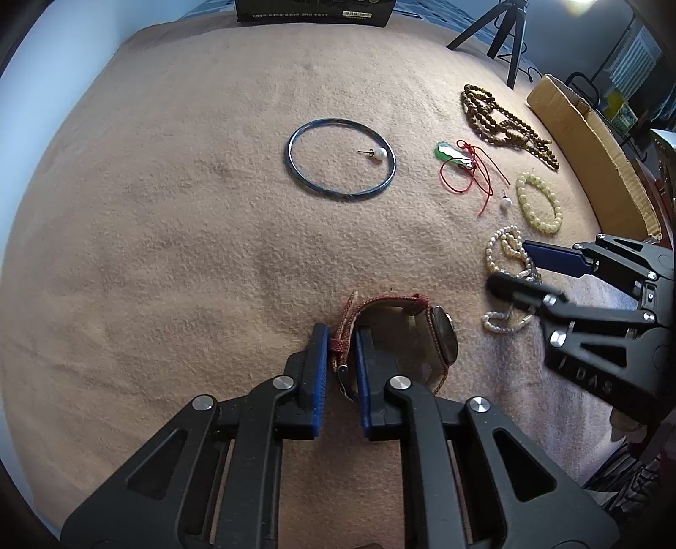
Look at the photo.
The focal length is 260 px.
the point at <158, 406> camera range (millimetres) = 94
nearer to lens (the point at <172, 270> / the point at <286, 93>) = point at <172, 270>
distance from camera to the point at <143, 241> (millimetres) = 120
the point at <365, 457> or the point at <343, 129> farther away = point at <343, 129>
